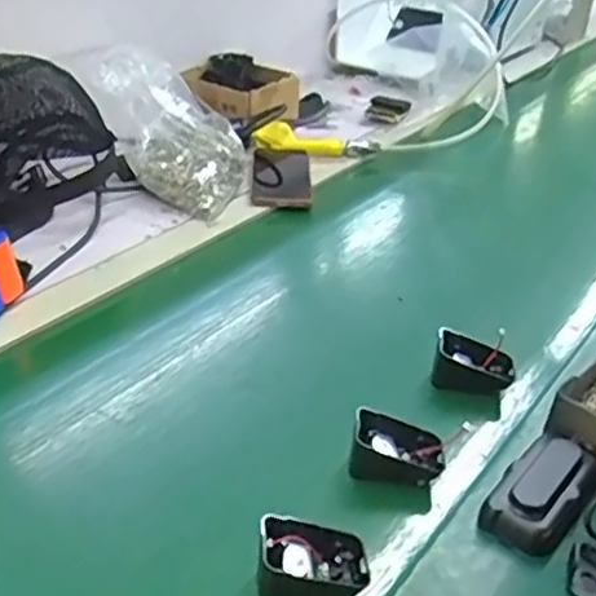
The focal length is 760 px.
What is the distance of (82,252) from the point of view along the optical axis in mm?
831

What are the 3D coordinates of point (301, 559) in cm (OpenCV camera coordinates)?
(0.2, 16.2, 46.7)

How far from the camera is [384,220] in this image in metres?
0.962

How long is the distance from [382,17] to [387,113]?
0.356 metres

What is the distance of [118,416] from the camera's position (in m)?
0.605

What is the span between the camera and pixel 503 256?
121.3 centimetres

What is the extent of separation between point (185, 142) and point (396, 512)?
558 mm

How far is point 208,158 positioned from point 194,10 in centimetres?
54.4

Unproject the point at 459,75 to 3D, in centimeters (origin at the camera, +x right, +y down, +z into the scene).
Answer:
(28.0, -38.5, 135.8)

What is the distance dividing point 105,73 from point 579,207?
0.737 m

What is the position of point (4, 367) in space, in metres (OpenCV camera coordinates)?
(-0.272, 0.065, 0.694)

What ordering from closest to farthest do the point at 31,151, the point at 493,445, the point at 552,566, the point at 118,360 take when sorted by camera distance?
1. the point at 552,566
2. the point at 493,445
3. the point at 118,360
4. the point at 31,151

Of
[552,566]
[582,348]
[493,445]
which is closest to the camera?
[552,566]

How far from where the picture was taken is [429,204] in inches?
46.93

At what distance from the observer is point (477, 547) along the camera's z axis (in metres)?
0.507

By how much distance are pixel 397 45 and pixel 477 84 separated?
182 millimetres

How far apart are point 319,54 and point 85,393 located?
1002 mm

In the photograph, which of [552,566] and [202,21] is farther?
[202,21]

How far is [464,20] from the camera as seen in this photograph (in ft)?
4.036

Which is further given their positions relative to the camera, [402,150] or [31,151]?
[402,150]

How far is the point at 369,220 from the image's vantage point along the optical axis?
96.6 cm

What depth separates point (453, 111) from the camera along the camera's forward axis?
1.254 metres

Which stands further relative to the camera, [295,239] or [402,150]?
[402,150]
